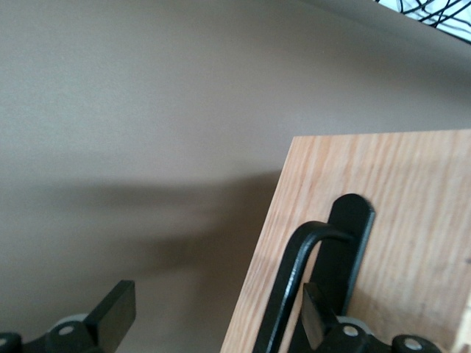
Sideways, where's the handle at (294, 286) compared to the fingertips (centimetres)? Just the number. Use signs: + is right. 4.0
